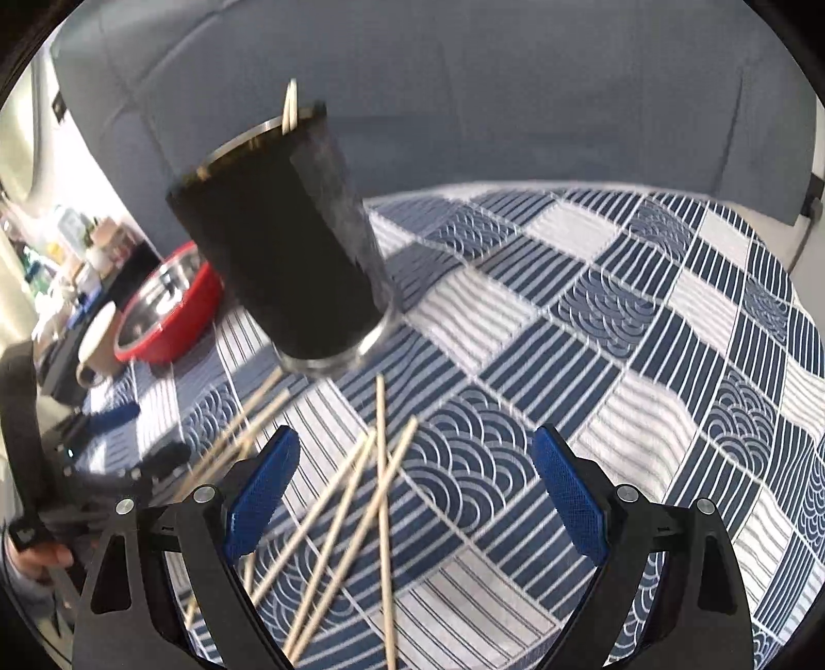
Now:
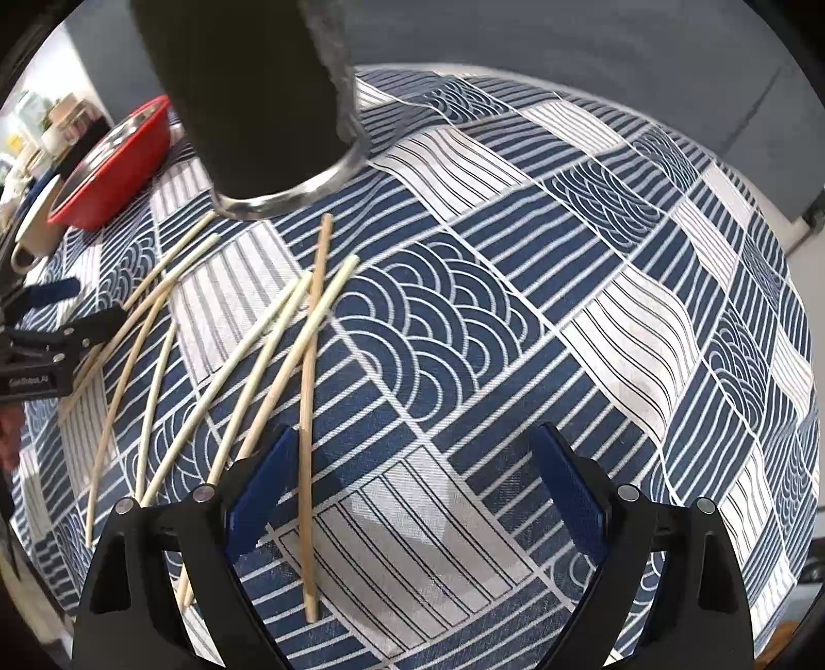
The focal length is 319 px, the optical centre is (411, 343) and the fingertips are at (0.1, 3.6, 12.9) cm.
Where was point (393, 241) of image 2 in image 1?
[434, 397]
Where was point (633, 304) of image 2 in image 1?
[630, 409]
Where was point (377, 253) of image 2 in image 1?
[422, 409]
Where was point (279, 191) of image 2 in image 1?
[336, 356]
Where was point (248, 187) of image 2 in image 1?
[306, 343]
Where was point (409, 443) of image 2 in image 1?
[458, 546]
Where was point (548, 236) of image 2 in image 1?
[556, 366]
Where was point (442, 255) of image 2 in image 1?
[473, 405]
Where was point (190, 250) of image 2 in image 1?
[267, 403]
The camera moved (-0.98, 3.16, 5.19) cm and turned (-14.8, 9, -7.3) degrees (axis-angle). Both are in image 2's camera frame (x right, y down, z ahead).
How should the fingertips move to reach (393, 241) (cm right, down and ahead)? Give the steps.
Match in image 1: (434, 397)
Lens distortion: too large to triangulate
Depth ≈ 15.2 cm
Right of the camera = (x − centre x) × depth / focal length = (393 − 411) × 15.2 / 319 = -0.9 cm
Down from the camera = (y − centre y) × depth / focal length = (241 − 343) × 15.2 / 319 = -4.9 cm
From the fingertips = (right, down, depth) − fingertips = (-0.9, -4.9, 15.2) − (0.1, 3.6, 12.9) = (-1.0, -8.5, 2.3) cm
Would the fingertips close on that exact spot? no
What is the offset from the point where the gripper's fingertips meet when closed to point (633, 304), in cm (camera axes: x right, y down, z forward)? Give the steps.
Match in image 1: (630, 409)
Lens distortion: large, but it mostly cancels out here
Without the rotation = (630, 409) rotated by (14.8, -9, 7.3) degrees = (554, 345)
Parallax in x = 554 − 633 = -79 px
Pixels from centre = 554 − 411 = 143 px
Depth = (focal length × move right − pixels from centre × move ahead) / parallax = (319 × (-0.98) − 143 × 5.19) / (-79) = (-312.62 − 742.17) / (-79) = -1054.79 / (-79) = 13.4 cm
Right of the camera ≈ 11.5 cm
Down from the camera ≈ -2.0 cm
From the fingertips = (right, down, depth) − fingertips = (11.5, -2.0, 13.4) − (0.1, 3.6, 12.9) = (11.4, -5.6, 0.5) cm
Would the fingertips close on that exact spot? no
